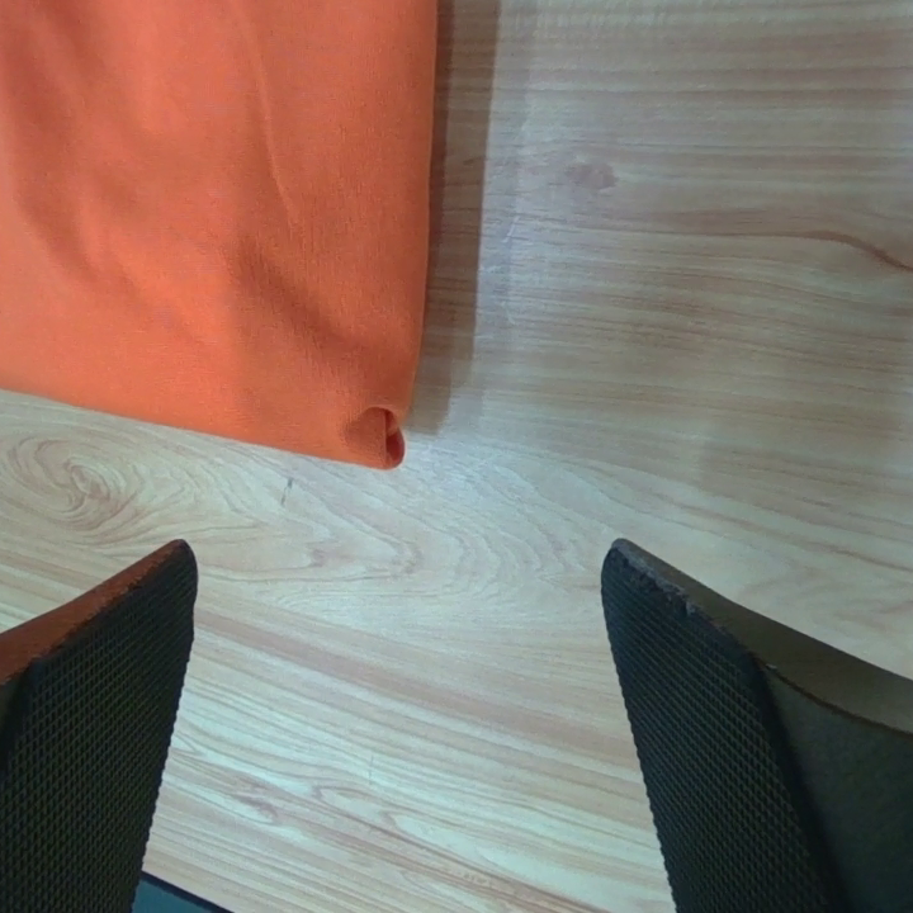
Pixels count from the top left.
### How far is the orange cloth at 98,185 beyond where the jaws currently end, along the gripper axis in inches? A rough figure will do. Leave out the unit.
3

### Relative to where the hand is now, is the orange cloth at 98,185 left or right?
left

